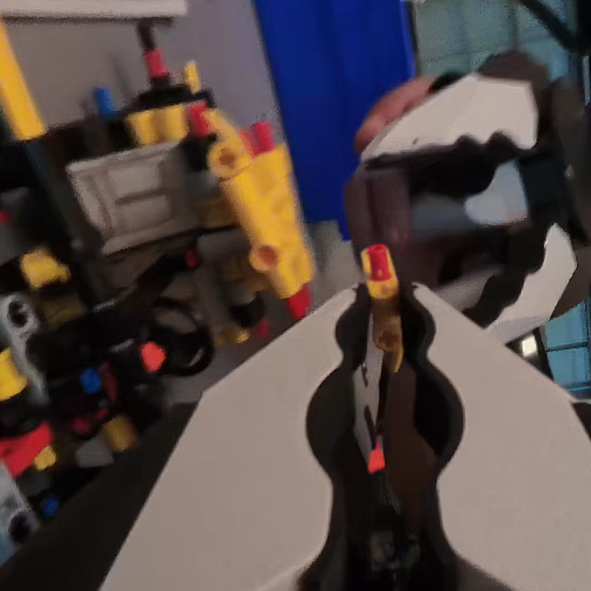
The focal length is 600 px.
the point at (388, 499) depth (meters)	0.37
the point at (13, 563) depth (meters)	0.07
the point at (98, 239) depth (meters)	0.13
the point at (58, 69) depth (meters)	0.20
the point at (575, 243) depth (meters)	0.24
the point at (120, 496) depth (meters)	0.08
